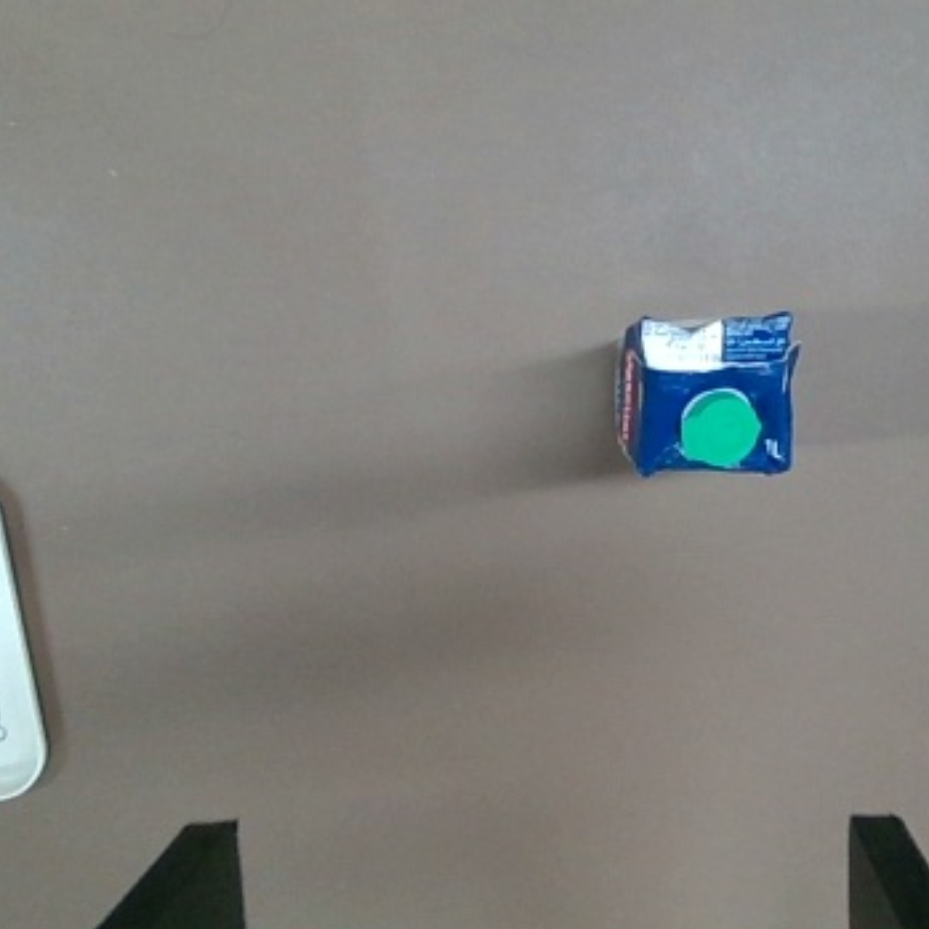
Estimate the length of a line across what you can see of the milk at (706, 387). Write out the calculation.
Physical span ≈ 6.1 cm
Edges: (705, 322), (708, 468)
Span in the image = √((708 − 705)² + (468 − 322)²) = 146 px
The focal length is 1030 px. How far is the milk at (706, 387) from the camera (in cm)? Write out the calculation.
Distance = focal length × physical span ÷ span in the image = 1030 × 6.1 ÷ 146 = 43.0 cm
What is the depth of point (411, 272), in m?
0.62
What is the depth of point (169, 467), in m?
0.64
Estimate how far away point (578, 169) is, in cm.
61.2
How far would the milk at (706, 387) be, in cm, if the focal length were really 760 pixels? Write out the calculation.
Distance = focal length × physical span ÷ span in the image = 760 × 6.1 ÷ 146 = 31.8 cm
